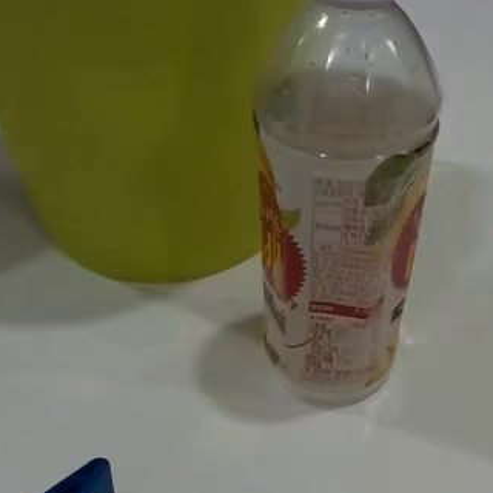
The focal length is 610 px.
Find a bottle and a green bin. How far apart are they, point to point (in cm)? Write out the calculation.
Bottle: pixel (345, 157), depth ≈ 20.2 cm
Green bin: pixel (142, 34), depth ≈ 24.5 cm
Offset in the image plane ≈ 10.2 cm
Depth offset = 24.5 - 20.2 = 4.3 cm
Distance = √(offset in the image plane² + depth offset²) = √(10.2² + 4.3²) = 11.1 cm
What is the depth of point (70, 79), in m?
0.257
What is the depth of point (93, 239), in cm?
33.5
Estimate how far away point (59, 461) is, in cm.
27.0
